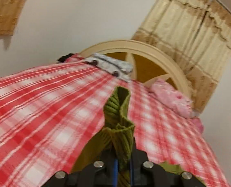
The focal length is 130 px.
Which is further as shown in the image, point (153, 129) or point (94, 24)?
point (94, 24)

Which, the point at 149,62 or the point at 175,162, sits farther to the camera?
the point at 149,62

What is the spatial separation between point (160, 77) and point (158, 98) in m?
0.460

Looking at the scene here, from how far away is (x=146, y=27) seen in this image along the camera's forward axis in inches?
58.36

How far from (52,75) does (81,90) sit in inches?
8.40

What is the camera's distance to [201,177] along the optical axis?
0.381 meters

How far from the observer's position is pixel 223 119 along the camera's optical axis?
1457mm

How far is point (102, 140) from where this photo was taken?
0.324ft

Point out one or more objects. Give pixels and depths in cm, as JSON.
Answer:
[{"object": "bedsheet", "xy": [25, 116], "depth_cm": 31.5}]

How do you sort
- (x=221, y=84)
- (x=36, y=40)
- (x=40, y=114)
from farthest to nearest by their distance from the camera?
(x=221, y=84) > (x=36, y=40) > (x=40, y=114)

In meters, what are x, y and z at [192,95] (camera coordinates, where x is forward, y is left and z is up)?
(1.610, -1.143, 0.004)

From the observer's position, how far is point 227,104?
1497mm

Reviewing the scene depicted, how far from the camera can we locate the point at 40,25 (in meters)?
1.201

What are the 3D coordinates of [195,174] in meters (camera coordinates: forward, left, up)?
(0.398, -0.369, -0.364)

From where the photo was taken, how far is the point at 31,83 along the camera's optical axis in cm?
48.4

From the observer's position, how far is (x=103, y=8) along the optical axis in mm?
1524

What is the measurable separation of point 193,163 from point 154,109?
0.551m

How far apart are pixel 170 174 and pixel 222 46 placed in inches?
86.32
